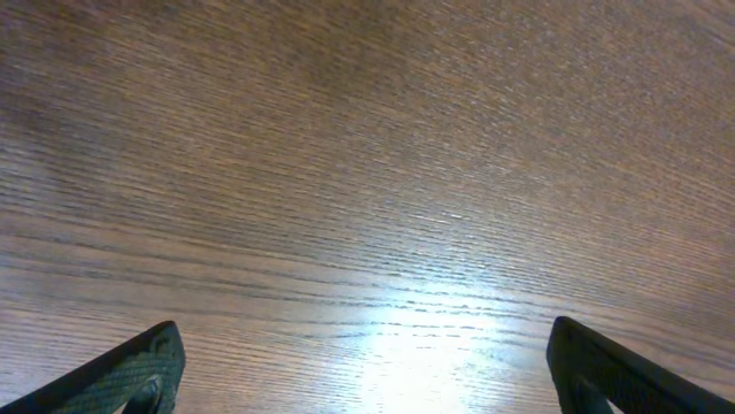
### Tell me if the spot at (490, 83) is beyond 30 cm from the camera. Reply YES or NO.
NO.

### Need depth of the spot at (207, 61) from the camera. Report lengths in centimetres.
11.7 cm.

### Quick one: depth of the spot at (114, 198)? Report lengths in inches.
4.9 in.

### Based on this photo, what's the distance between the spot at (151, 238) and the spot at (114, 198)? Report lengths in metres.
0.018 m.

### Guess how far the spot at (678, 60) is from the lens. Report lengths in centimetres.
15.3 cm.

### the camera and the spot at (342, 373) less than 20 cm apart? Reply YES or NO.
YES.

